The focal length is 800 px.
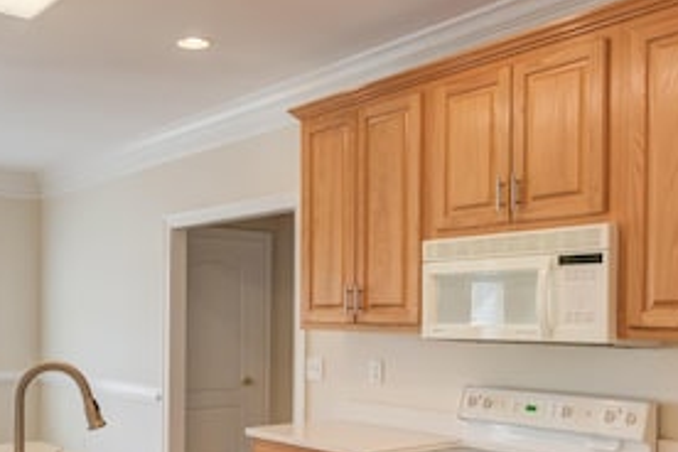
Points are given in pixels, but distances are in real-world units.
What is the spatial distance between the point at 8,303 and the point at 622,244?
5247 mm

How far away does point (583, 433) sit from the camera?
3040 mm

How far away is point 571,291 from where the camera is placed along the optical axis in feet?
9.29

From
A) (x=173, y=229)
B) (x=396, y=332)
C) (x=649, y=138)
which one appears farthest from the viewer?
(x=173, y=229)

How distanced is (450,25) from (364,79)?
20.9 inches

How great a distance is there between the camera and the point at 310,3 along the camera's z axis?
3.30 metres

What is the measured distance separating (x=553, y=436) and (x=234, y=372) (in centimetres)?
335

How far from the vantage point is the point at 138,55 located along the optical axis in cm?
379

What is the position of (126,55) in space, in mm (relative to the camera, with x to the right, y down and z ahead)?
(-1014, -807, 3779)

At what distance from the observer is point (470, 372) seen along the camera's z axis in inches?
138

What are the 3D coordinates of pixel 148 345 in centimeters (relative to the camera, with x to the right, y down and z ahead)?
(-131, 82, 534)

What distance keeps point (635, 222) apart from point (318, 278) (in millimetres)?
1436

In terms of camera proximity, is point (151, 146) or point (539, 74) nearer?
point (539, 74)

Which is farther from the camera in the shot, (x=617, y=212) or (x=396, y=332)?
(x=396, y=332)

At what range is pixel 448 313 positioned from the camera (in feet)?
10.4

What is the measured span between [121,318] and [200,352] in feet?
2.13

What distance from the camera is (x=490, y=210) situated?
3.14 m

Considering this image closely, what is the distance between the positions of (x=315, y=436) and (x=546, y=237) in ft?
4.25

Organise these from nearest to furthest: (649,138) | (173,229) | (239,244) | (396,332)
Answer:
1. (649,138)
2. (396,332)
3. (173,229)
4. (239,244)

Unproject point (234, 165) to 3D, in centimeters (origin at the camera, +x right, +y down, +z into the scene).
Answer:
(-63, -35, 476)

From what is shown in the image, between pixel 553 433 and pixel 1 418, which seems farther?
pixel 1 418

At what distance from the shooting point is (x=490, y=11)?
136 inches

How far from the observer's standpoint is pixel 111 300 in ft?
18.9
